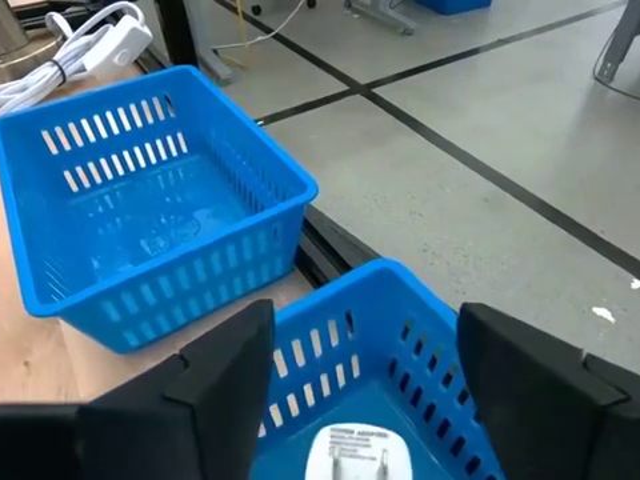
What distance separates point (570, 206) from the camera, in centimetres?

147.0 centimetres

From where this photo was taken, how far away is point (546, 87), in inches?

80.9 inches

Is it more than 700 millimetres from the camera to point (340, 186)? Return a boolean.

true

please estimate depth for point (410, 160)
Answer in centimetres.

167.6 centimetres

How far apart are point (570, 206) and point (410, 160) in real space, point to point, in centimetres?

58.3 centimetres

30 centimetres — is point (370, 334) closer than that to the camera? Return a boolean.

true

